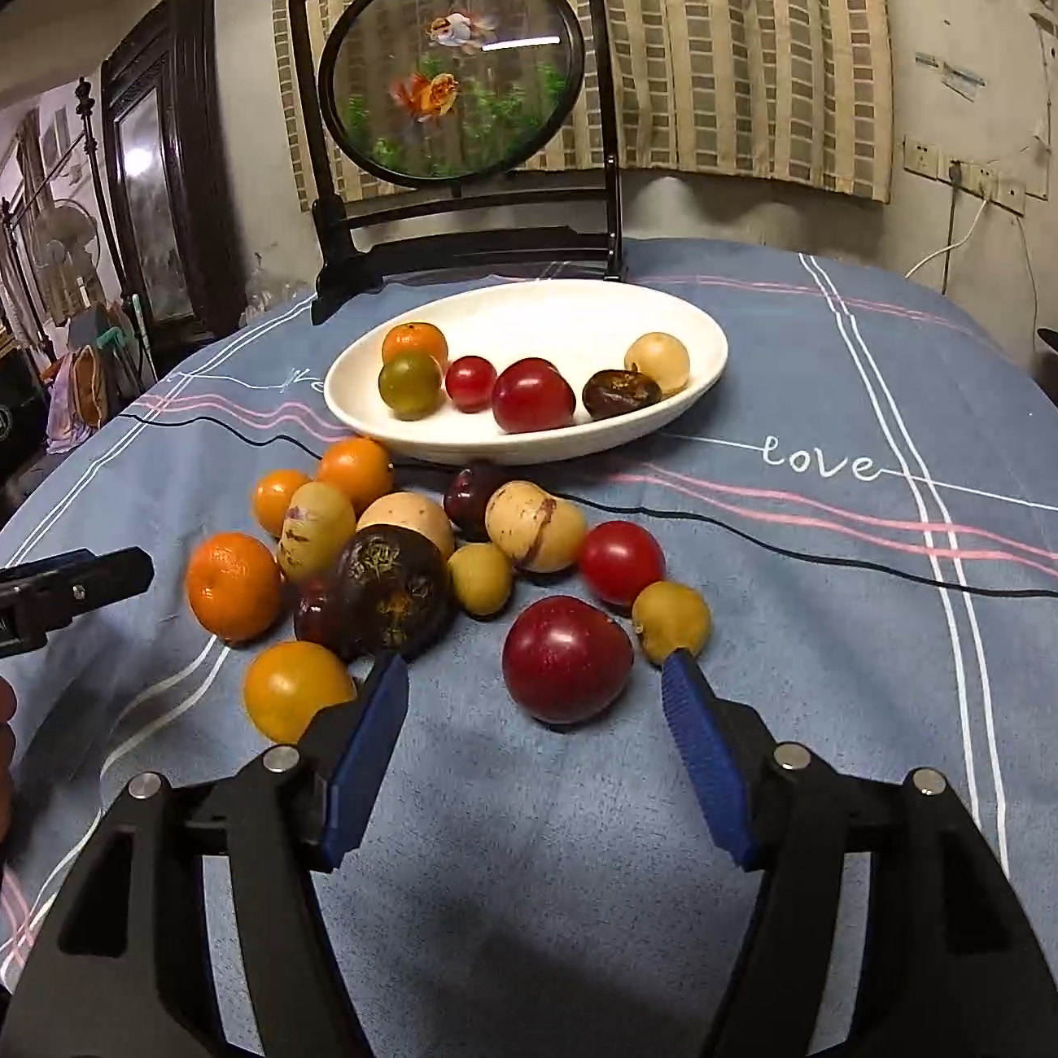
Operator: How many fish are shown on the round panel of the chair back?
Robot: There are two fish on the round panel.
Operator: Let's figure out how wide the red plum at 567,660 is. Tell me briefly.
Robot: Something like 1.5 in.
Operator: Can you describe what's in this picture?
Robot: A gripper with blue-lined jaws reaches over a blue cloth scattered with small round fruits and similar items, with more of them in a white dish near a dark chair.
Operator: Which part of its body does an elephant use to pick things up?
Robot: Its trunk.
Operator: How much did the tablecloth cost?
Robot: I can't tell the price of the cloth from a photo.
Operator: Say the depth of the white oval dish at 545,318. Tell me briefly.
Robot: About 14.8 in.
